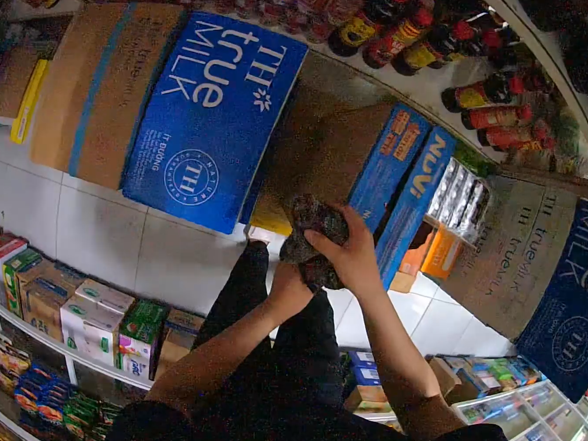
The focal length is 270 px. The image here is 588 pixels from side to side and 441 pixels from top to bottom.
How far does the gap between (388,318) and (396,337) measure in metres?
0.029

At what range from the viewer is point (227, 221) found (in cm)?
53.4

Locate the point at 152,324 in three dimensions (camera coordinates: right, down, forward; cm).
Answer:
(-54.9, 39.9, 88.6)

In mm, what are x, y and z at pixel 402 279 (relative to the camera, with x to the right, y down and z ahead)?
(298, 158, 685)

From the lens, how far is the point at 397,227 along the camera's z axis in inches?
14.71

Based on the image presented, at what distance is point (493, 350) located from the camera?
1.412 m

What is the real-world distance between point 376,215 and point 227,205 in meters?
0.291

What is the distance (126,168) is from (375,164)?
46.2cm

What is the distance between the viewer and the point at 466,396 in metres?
1.061

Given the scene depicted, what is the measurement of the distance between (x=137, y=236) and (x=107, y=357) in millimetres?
541

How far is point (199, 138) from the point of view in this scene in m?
0.479

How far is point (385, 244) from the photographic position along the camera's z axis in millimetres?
376

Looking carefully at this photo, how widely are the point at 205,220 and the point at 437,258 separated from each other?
0.634 metres

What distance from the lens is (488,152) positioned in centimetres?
60.5

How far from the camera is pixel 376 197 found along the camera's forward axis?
356 mm

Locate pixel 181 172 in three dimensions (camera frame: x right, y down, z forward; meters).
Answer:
(-0.218, -0.096, 0.488)

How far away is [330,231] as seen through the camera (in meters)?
0.308
